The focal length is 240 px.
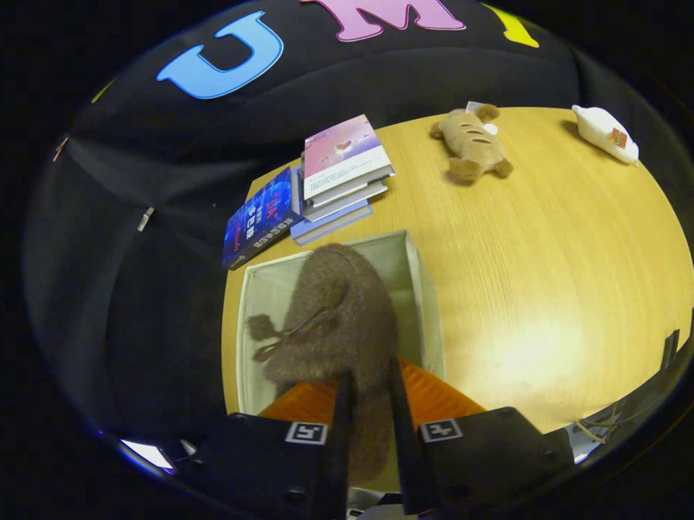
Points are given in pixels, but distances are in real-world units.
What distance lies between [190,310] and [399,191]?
0.834 meters

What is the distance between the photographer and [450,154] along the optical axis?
1.380ft

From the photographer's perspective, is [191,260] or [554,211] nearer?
[554,211]

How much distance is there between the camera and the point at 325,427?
0.062m

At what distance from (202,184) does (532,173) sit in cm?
99.5

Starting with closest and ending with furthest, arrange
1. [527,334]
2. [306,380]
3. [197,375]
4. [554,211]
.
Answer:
1. [306,380]
2. [527,334]
3. [554,211]
4. [197,375]

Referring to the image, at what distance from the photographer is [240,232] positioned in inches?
21.78

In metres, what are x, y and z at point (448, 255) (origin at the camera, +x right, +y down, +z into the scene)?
(0.153, -0.009, 0.336)

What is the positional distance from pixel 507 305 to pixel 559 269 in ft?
0.350

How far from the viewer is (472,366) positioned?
247mm

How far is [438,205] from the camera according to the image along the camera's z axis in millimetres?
383

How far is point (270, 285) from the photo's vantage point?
0.276 m

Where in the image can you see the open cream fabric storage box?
(423, 303)

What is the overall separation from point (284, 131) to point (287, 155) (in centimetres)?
10.8

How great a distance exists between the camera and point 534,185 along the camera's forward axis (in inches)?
11.97

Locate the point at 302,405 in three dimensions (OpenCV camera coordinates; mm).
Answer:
(-22, 74, 86)

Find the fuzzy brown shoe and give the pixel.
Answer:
(341,317)

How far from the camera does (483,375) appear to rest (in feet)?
0.763

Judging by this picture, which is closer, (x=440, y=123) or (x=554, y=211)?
(x=554, y=211)
